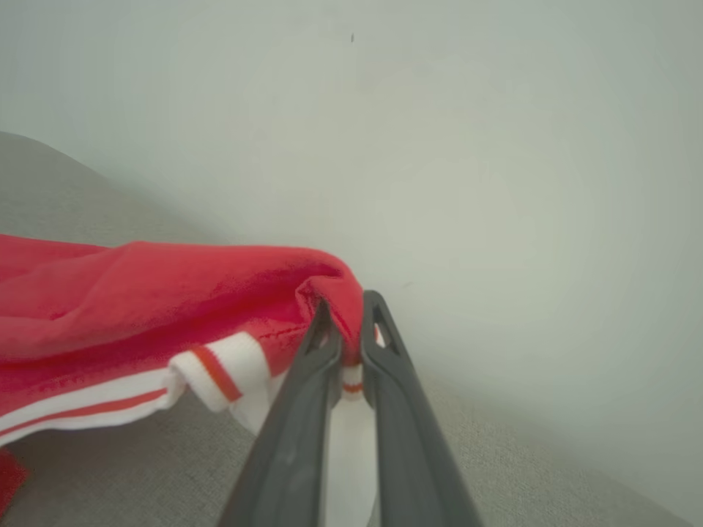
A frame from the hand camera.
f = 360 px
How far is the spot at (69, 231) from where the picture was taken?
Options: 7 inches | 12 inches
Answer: 12 inches
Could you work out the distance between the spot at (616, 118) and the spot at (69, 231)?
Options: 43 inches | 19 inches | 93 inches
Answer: 19 inches
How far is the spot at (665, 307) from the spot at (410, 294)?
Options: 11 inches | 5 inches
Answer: 11 inches
